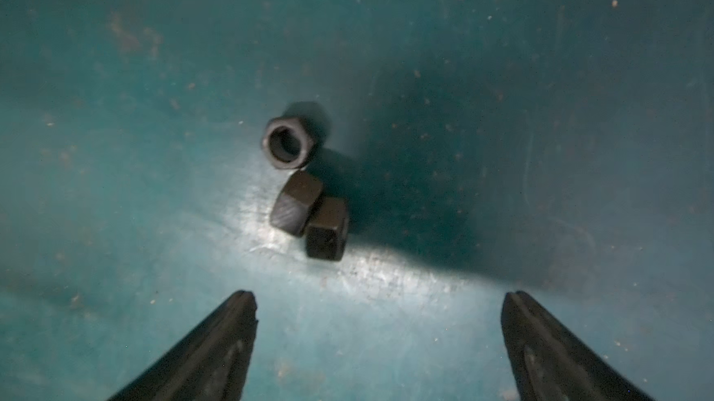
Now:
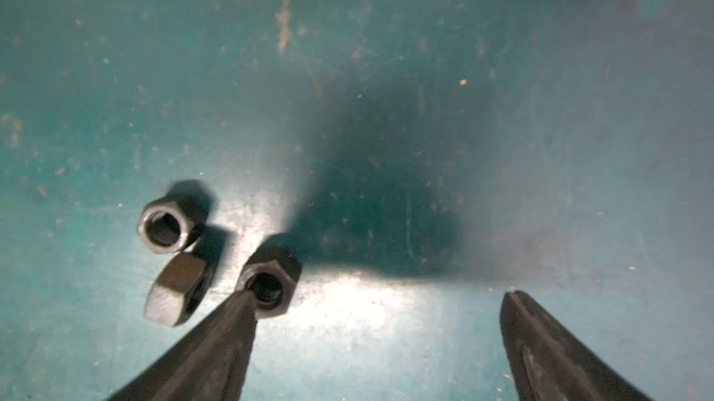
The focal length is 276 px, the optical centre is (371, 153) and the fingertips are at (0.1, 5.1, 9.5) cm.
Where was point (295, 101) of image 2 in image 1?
[418, 22]
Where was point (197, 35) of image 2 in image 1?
out of view
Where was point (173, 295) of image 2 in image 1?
[298, 205]
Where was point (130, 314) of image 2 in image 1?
[243, 227]
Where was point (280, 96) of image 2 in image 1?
[403, 16]
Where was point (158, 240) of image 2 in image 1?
[278, 156]
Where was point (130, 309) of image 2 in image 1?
[244, 223]
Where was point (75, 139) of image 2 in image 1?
[205, 55]
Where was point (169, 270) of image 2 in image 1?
[291, 184]
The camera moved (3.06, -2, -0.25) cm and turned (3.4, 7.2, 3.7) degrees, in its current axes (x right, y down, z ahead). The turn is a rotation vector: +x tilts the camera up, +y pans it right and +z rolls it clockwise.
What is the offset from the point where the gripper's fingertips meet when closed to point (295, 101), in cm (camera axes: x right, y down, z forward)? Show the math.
Same point in image 1: (418, 22)
Lens distortion: small
With the camera's turn undone = (418, 22) rotated by (-3.4, -7.2, -3.7) degrees = (374, 41)
Disparity in x = 374 − 295 = 79 px
Pixels from centre = 374 − 371 = 3 px
Depth = (focal length × move right − pixels from centre × move ahead) ÷ disparity = (276 × 3.06 − 3 × (-0.25)) ÷ 79 = (844.56 − (-0.75)) ÷ 79 = 845.31 ÷ 79 = 10.7 cm
Right of the camera = (x − centre x) × depth ÷ focal length = (295 − 371) × 10.7 ÷ 276 = -2.9 cm
Down from the camera = (y − centre y) × depth ÷ focal length = (101 − 153) × 10.7 ÷ 276 = -2.0 cm
Offset = (right, down, depth) − fingertips = (-2.9, -2.0, 10.7) − (0.1, 5.1, 9.5) = (-3.0, -7.1, 1.2) cm
Between the fingers? no
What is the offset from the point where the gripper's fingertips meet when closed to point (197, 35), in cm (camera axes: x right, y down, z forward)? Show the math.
Same point in image 1: out of view, so can't triangulate
Depth ≈ 10.0 cm
Right of the camera ≈ -6.3 cm
Down from the camera ≈ -4.0 cm
Offset = (right, down, depth) − fingertips = (-6.3, -4.0, 10.0) − (0.1, 5.1, 9.5) = (-6.4, -9.1, 0.5) cm
Between the fingers? no
